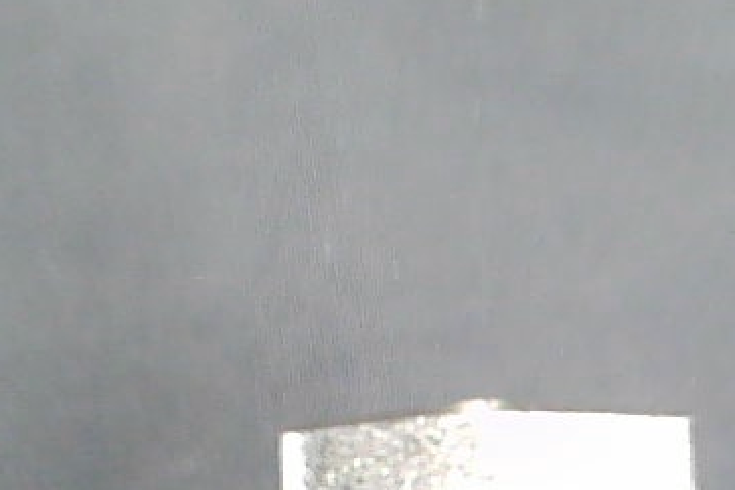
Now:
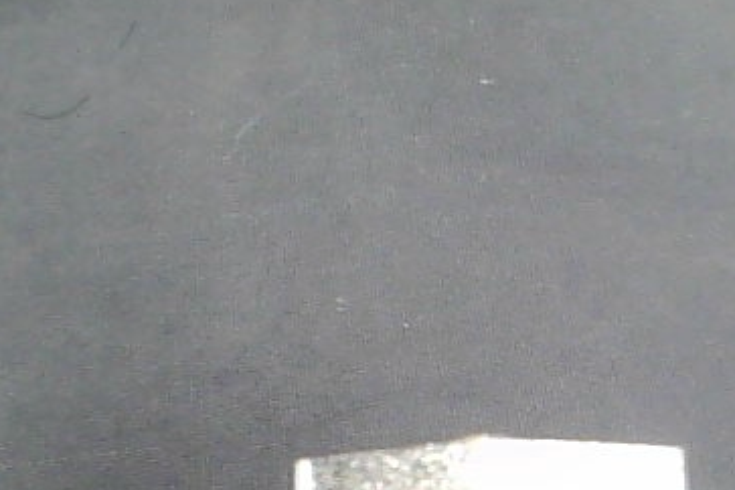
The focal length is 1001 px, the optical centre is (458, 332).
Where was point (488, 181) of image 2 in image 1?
[484, 116]
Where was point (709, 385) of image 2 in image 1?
[714, 338]
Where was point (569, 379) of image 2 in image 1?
[568, 331]
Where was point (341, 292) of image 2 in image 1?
[328, 237]
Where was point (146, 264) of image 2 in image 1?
[121, 205]
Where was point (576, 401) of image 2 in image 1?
[574, 355]
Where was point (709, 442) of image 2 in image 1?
[713, 397]
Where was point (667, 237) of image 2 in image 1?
[672, 179]
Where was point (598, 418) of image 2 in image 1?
[598, 372]
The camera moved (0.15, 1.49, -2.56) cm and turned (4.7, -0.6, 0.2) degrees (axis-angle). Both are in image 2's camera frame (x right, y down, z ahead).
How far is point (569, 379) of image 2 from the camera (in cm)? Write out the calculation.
Match in image 1: (568, 331)
Lens distortion: small
With the camera's turn undone = (568, 331) rotated by (-4.7, 0.6, -0.2) degrees = (579, 413)
Shift in y = 413 - 379 = 34 px
Pixels from centre = 413 - 332 = 81 px
Depth = (focal length * move down - pixels from centre * move ahead) / shift = (1001 * 1.49 - 81 * (-2.56)) / 34 = (1491.49 - (-207.36)) / 34 = 1698.85 / 34 = 50.0 cm
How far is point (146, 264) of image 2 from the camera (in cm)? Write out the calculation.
Match in image 1: (121, 205)
Lens distortion: small
With the camera's turn undone = (121, 205) rotated by (-4.7, 0.6, -0.2) degrees = (135, 289)
Shift in y = 289 - 264 = 25 px
Pixels from centre = 289 - 332 = -43 px
Depth = (focal length * move down - pixels from centre * move ahead) / shift = (1001 * 1.49 - (-43) * (-2.56)) / 25 = (1491.49 - 110.08) / 25 = 1381.41 / 25 = 55.3 cm
